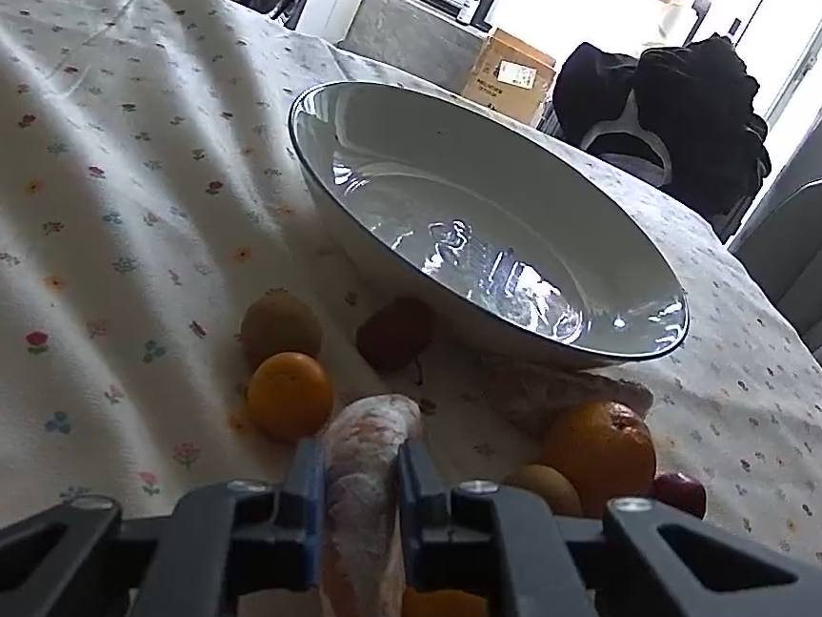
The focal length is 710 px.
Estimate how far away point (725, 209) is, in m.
1.17
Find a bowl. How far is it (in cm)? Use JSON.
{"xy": [450, 207], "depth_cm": 35.7}
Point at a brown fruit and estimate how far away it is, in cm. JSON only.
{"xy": [275, 323], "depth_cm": 21.6}
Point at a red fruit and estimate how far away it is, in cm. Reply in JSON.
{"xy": [671, 483], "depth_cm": 23.3}
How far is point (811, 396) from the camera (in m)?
0.39
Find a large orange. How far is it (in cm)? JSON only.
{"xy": [290, 397], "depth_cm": 19.5}
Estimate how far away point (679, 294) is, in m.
0.32
